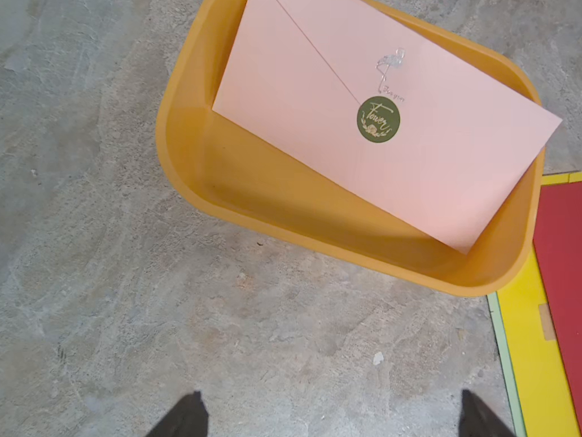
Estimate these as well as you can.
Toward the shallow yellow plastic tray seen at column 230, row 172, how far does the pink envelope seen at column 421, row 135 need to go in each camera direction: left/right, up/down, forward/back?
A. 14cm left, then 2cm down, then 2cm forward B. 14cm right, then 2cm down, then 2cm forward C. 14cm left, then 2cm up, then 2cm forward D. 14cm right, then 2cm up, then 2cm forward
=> A
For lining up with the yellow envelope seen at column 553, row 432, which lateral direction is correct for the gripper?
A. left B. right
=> B
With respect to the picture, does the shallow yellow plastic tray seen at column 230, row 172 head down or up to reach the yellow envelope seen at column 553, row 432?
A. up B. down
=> B
